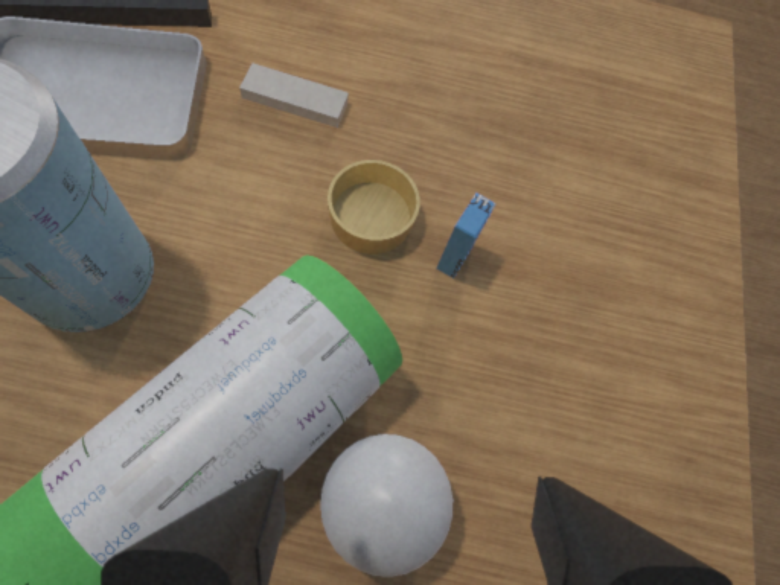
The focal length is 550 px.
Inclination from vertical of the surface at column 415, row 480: 65 deg
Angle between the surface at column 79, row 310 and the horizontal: 90 deg
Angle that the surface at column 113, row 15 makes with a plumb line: 0 deg
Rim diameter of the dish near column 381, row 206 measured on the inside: 4.7 centimetres
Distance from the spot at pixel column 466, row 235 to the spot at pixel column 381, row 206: 7.2 centimetres
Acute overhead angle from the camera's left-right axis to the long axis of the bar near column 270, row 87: 16 deg
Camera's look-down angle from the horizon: 67 deg
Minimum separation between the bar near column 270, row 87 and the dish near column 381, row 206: 4.1 centimetres
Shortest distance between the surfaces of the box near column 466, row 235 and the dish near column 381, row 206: 2.2 centimetres
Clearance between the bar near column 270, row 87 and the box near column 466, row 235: 10.2 centimetres
